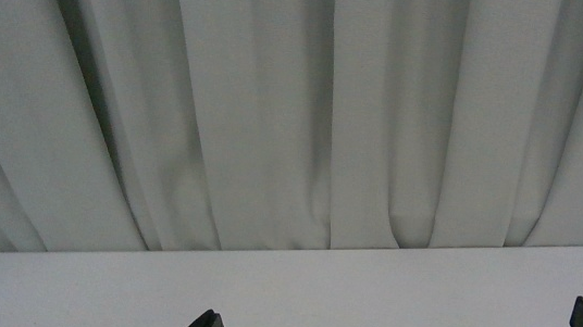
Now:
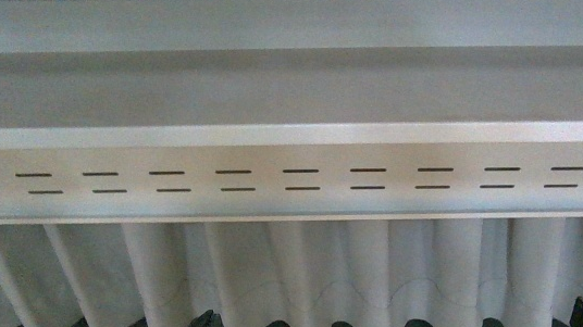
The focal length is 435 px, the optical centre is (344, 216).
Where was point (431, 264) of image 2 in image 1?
hidden
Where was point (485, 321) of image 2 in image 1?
hidden
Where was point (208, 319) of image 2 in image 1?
on the gripper
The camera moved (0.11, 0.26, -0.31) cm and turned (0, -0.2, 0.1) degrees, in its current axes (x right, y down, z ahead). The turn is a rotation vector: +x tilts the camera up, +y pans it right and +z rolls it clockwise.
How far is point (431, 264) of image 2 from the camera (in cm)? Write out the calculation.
Same point in image 1: hidden, so can't triangulate
Estimated depth ≈ 73.3 cm
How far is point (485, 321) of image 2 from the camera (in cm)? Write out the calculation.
Same point in image 1: hidden, so can't triangulate
Estimated depth ≈ 78.5 cm
